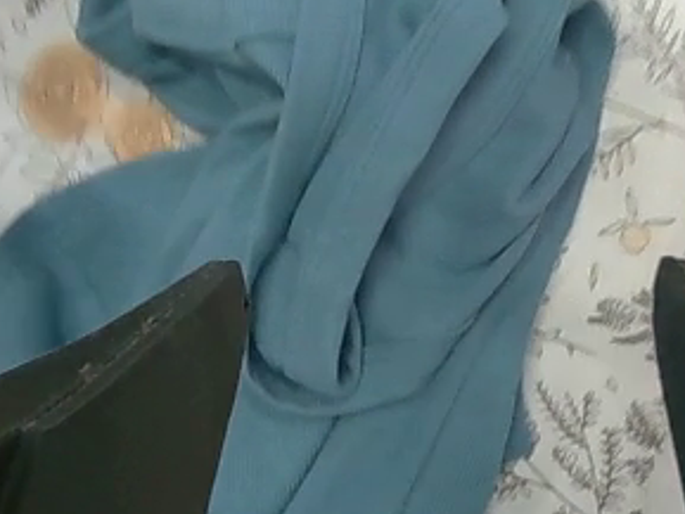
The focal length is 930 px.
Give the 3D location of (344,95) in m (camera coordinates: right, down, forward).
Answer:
(0.001, -0.047, 0.269)

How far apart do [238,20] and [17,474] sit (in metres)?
0.21

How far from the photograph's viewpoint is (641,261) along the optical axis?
11.77 inches

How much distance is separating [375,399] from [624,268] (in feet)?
0.30

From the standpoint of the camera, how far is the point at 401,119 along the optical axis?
10.31 inches

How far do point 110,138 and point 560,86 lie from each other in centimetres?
18.9

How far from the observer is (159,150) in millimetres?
364

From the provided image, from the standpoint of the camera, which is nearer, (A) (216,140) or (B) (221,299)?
(B) (221,299)

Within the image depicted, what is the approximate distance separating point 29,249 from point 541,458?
0.20 metres

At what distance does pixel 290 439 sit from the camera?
0.31 m

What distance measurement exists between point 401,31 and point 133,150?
14.1cm

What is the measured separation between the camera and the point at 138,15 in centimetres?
30.3

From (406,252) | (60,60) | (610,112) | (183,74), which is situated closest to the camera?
(406,252)

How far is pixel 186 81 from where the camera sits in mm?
341

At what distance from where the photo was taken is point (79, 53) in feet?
1.24

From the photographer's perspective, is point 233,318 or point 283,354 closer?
point 233,318

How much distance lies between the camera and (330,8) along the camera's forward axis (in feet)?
0.87

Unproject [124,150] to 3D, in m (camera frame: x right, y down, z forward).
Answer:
(-0.083, -0.042, 0.369)

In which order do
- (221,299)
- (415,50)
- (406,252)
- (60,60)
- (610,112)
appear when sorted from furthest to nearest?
(60,60), (610,112), (406,252), (415,50), (221,299)

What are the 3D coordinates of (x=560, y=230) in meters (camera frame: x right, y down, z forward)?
(0.070, -0.008, 0.294)

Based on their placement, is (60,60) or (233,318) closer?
(233,318)

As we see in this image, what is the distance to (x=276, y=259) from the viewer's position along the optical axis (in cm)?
29.3

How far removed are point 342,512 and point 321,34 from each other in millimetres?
151
